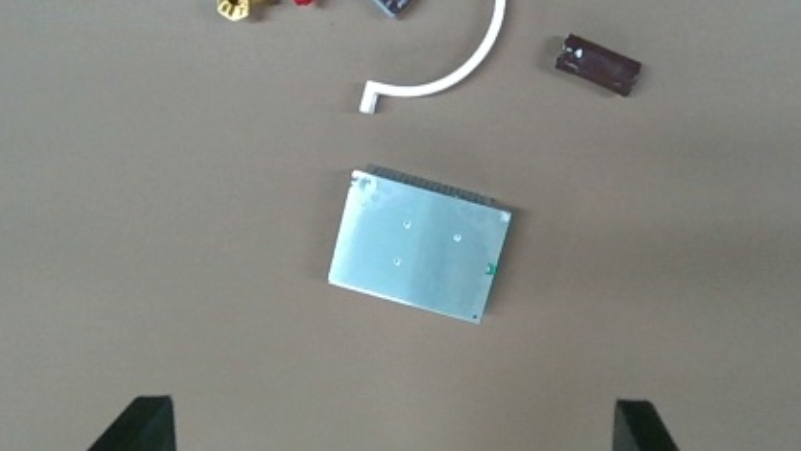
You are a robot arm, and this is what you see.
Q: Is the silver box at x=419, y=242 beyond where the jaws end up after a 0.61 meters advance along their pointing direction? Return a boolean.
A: false
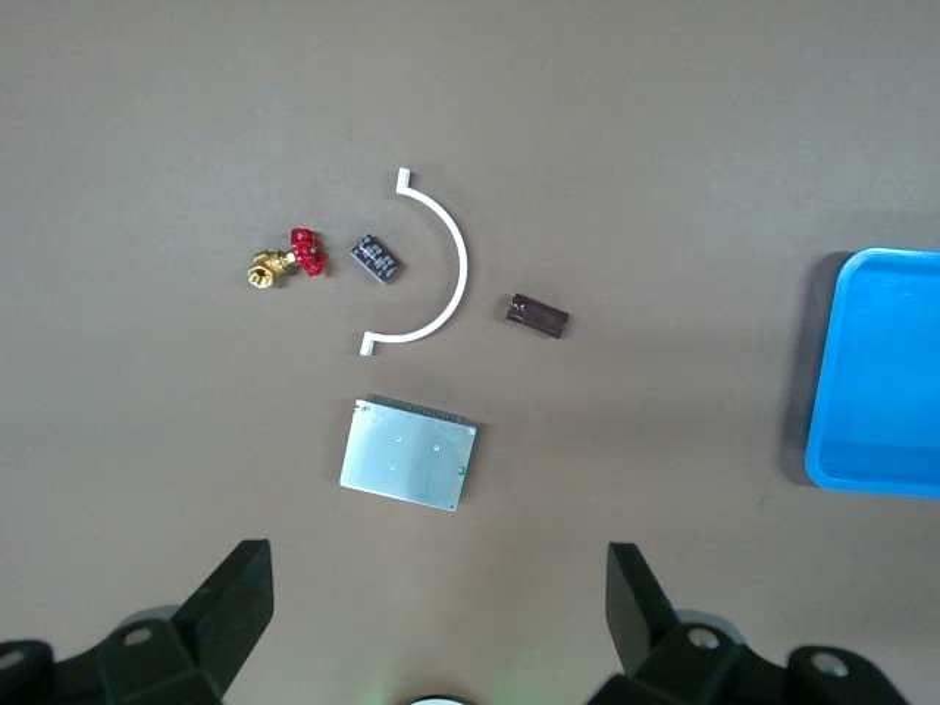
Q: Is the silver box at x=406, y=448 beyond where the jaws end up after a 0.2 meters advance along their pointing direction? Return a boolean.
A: true
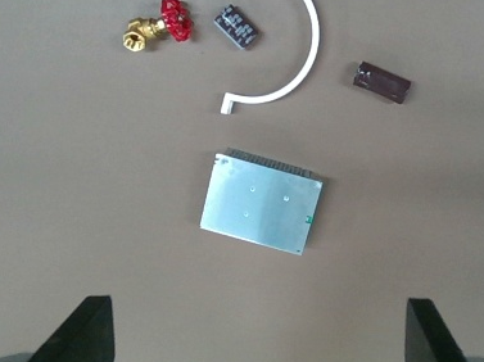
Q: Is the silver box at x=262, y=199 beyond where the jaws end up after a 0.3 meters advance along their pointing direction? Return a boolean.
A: true
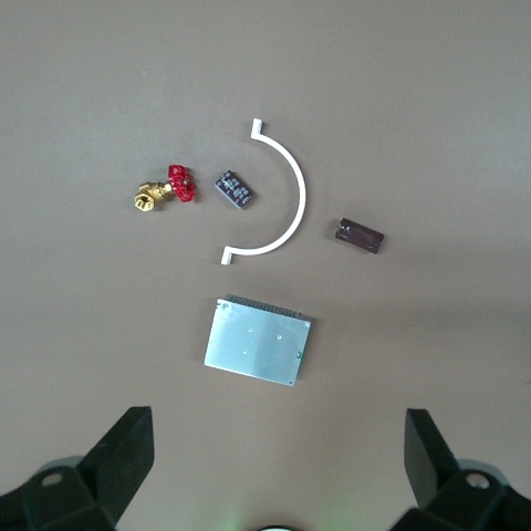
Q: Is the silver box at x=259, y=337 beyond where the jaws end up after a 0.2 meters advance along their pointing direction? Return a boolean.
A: true
